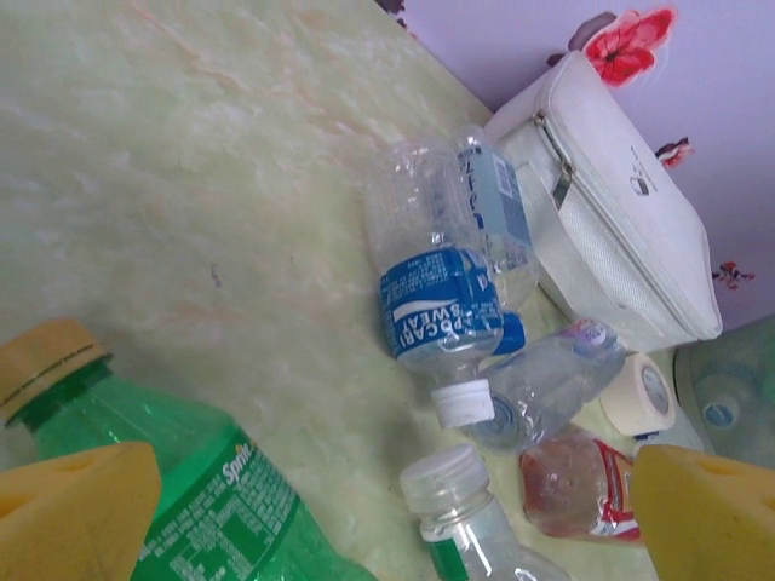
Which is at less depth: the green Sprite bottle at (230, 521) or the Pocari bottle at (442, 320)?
The green Sprite bottle
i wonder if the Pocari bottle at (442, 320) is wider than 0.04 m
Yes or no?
Yes
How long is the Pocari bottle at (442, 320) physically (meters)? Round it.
0.16 m
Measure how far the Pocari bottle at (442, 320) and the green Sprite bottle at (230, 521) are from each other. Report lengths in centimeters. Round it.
14 cm
